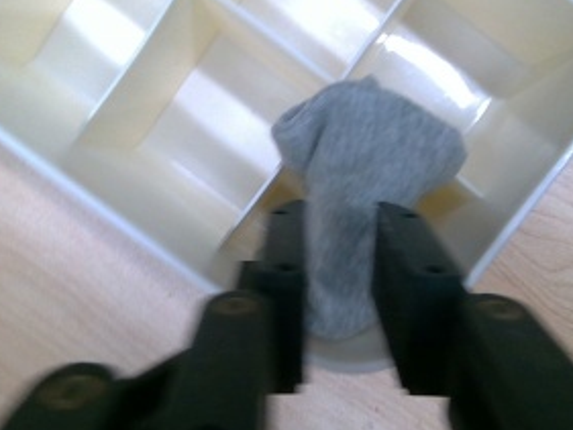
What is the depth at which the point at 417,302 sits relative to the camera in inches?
2.86

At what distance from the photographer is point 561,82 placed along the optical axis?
142 mm

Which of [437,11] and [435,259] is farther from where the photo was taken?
[437,11]

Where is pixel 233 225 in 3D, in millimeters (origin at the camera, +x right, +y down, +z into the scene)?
(-22, 4, 190)

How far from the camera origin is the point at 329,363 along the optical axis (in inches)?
3.96

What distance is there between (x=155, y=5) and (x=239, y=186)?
0.271 feet

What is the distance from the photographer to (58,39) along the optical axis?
190 millimetres

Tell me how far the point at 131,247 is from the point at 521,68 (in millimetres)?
181

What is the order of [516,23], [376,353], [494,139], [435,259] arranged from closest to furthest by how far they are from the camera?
1. [435,259]
2. [376,353]
3. [516,23]
4. [494,139]

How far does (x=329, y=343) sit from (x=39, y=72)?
16.9 centimetres

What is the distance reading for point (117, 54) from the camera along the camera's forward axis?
189 mm

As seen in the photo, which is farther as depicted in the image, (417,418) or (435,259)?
(417,418)

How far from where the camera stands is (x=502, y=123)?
0.591 ft

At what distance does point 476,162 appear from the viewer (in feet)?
0.602

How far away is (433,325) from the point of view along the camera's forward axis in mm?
74

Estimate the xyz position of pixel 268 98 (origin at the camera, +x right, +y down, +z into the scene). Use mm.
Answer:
(-7, -49, 187)

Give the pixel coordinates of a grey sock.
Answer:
(366,184)
